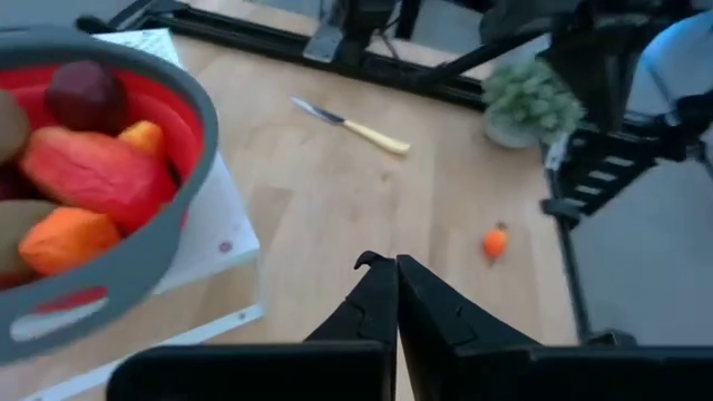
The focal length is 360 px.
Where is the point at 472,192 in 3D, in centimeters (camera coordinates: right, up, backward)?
(16.6, 1.7, -52.8)

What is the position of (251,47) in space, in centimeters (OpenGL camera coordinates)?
(-19.4, 28.1, -64.3)

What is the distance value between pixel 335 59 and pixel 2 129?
518mm

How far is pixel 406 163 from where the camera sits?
21.31 inches

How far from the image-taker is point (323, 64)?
2.104 ft

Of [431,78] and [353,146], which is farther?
[431,78]

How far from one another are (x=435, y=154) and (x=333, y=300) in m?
0.29

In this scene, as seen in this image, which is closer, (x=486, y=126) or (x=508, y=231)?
(x=508, y=231)

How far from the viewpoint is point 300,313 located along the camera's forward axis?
0.38 metres

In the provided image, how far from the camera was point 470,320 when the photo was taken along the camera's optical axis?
0.07 metres

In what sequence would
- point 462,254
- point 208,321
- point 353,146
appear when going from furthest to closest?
point 353,146 > point 462,254 > point 208,321

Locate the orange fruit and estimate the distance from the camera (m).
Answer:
[496,242], 0.453 m

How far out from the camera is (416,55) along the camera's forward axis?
71.9 centimetres

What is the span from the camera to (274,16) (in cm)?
73.3

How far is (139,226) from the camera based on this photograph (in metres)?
0.21

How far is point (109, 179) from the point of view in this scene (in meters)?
0.21

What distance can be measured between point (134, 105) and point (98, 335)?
0.22 m

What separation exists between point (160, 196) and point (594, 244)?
73.57 inches
